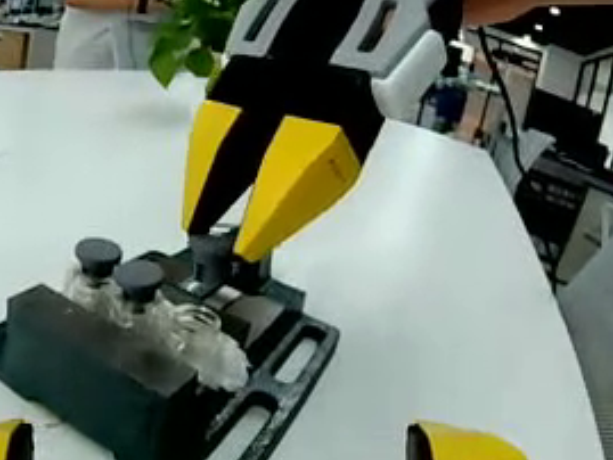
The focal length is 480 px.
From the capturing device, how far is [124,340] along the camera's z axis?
158 mm

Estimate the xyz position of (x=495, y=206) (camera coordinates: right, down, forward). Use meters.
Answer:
(0.345, -0.042, 0.824)

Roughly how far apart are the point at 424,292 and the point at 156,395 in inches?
11.15

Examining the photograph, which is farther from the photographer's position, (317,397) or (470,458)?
(317,397)

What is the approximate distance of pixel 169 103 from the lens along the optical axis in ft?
3.177

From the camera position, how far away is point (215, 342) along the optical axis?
0.570 feet

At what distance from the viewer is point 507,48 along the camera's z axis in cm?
613.5

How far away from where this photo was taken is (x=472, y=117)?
5.779 metres

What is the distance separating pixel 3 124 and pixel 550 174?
10.450 feet

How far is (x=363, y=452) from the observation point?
0.201 meters

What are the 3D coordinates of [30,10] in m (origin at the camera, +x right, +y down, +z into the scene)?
(-3.390, -2.857, 4.929)

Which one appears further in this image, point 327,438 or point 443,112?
point 443,112

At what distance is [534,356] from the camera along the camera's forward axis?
1.080 ft

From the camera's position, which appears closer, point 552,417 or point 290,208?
point 290,208

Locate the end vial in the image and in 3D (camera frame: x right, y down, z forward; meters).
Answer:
(213,354), at (-0.034, 0.046, 0.172)

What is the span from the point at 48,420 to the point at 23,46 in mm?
5756

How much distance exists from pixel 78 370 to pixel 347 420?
12.9 cm

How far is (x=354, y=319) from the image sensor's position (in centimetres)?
31.6
